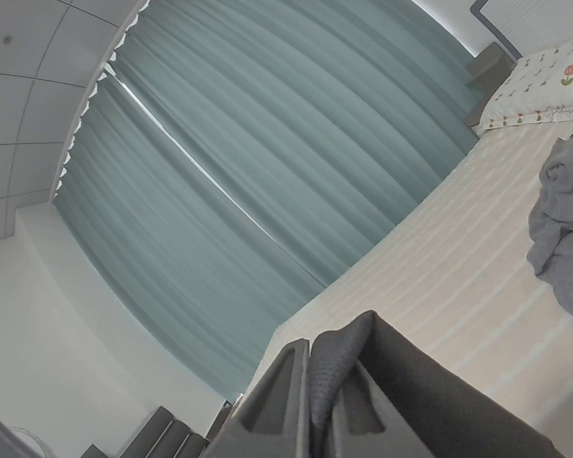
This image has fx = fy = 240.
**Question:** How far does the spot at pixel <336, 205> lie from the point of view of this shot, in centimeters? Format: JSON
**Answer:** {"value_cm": 141.9}

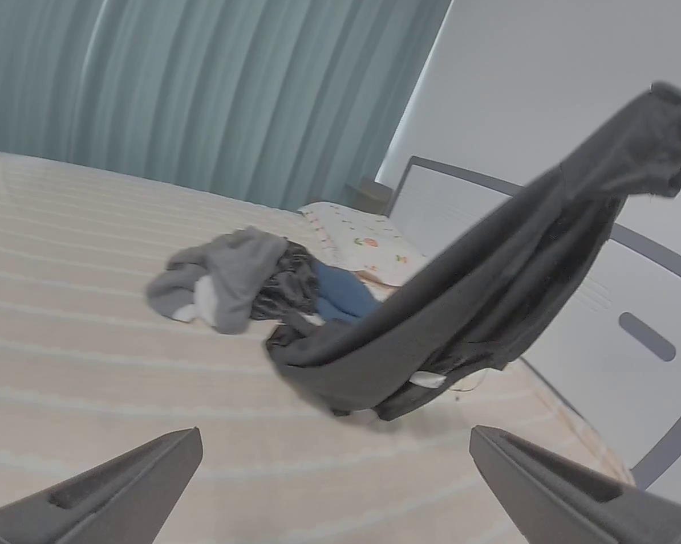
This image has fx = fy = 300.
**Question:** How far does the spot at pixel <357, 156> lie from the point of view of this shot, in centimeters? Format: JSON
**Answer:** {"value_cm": 171.6}

